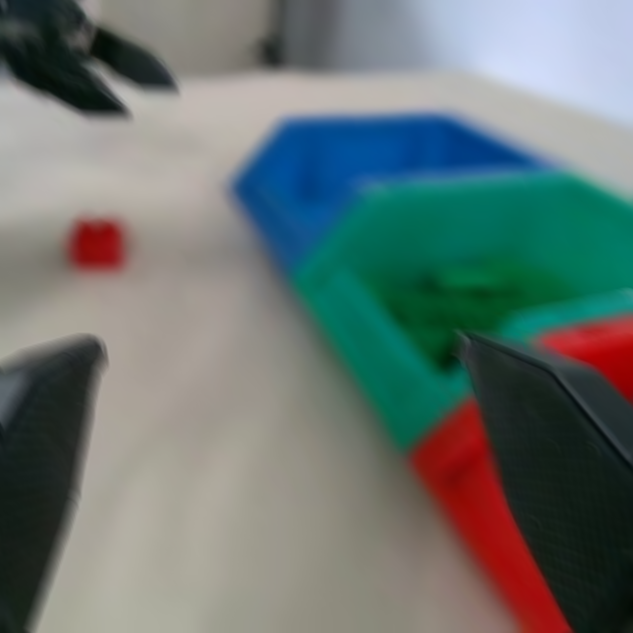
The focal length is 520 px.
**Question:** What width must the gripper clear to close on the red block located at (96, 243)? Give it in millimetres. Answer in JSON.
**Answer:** {"estimate_mm": 36}

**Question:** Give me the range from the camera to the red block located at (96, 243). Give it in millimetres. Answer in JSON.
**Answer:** {"estimate_mm": 317}

